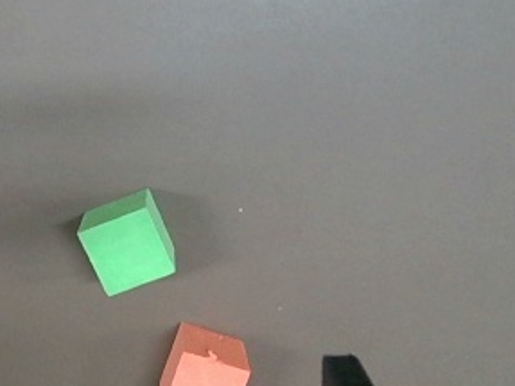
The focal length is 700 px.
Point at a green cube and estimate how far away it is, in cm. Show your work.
Position in the image: (122, 236)
Opposite edges: (111, 203), (143, 283)
Size in the image = √((143 - 111)² + (283 - 203)²) = 86 px
True size ≈ 7.0 cm
Depth = focal length × true size / size in the image = 700 × 7.0 / 86 = 57.0 cm
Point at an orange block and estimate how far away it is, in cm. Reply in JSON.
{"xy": [207, 367], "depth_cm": 57.1}
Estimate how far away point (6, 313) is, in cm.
62.5
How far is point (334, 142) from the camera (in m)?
0.605
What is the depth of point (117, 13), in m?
0.588
